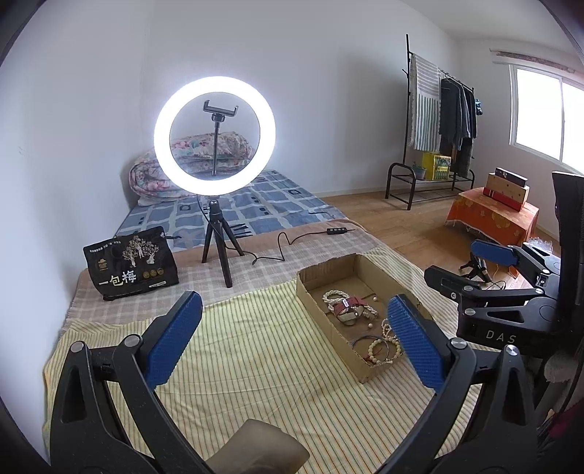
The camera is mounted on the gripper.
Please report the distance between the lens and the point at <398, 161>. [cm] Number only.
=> 221
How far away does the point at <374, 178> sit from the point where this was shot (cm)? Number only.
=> 219
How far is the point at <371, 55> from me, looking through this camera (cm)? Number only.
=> 156
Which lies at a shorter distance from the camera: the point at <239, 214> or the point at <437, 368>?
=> point at <437, 368>
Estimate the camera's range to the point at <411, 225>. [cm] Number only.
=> 155
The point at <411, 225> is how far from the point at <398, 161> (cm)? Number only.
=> 102
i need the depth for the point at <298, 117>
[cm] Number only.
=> 165
